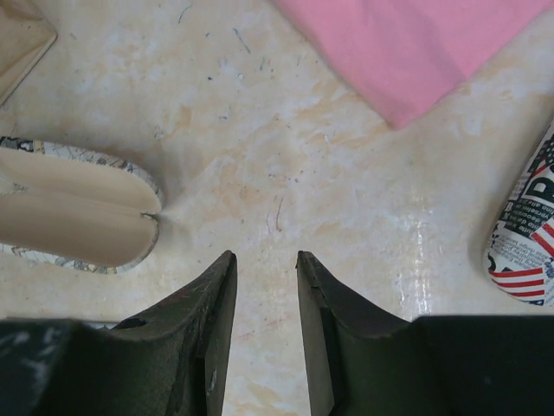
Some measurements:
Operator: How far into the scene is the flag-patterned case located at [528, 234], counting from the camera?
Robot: 20.7 centimetres.
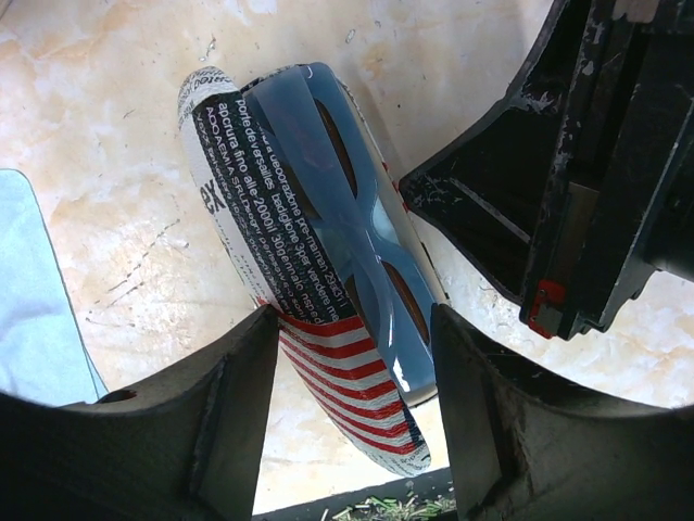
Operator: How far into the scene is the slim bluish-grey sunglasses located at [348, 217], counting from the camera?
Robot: 14.7 centimetres.
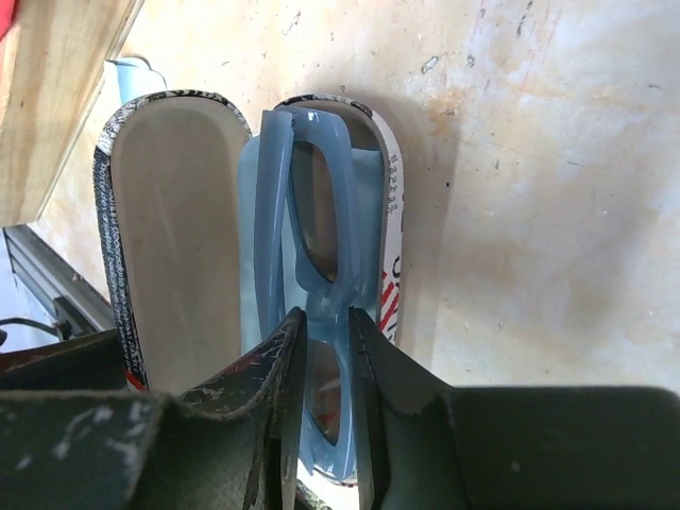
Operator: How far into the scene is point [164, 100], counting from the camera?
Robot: 12.1 centimetres.
